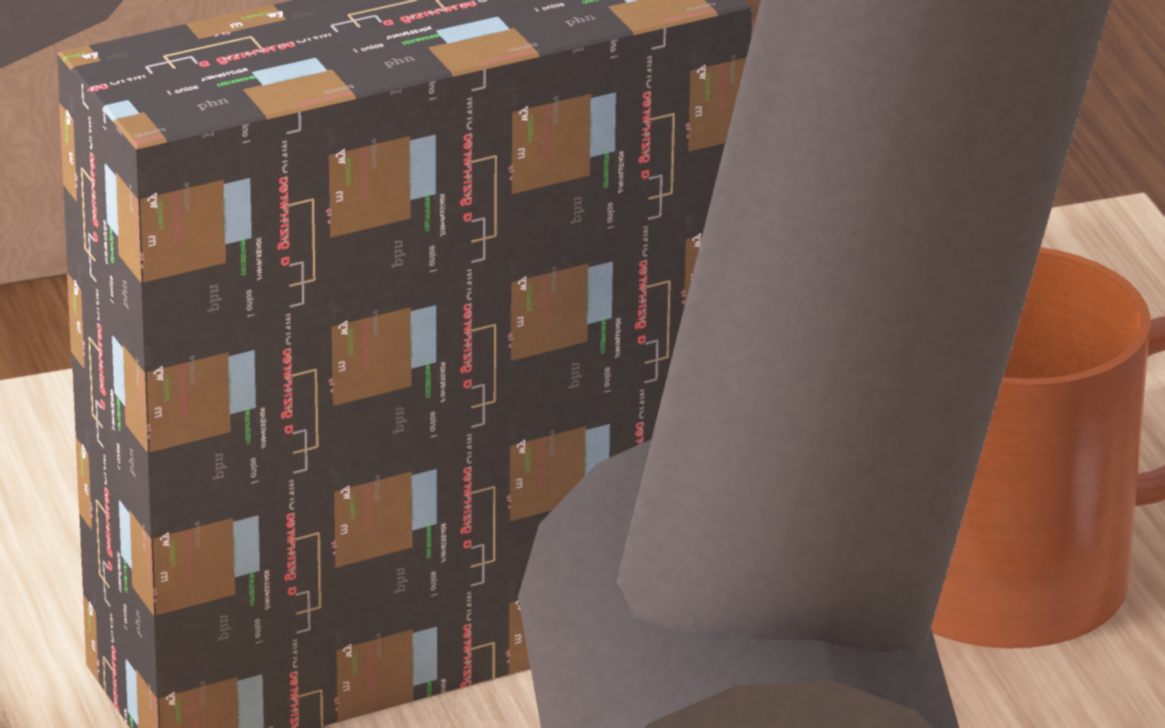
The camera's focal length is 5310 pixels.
### I'd like to know which is nearer the camera: pixel (1127, 542) or pixel (838, 704).
pixel (838, 704)

### Is the box located at (365, 328) nearer than 7 ft to the camera or not? Write 1 for yes and 0 for no.
1

### what is distance of pixel (962, 692) to the camera
Give it in feet. Roughly is fine.
5 ft

### Compute the depth difference, pixel (633, 444) minus pixel (886, 85). Give it in feet. Roughly is fine.
1 ft

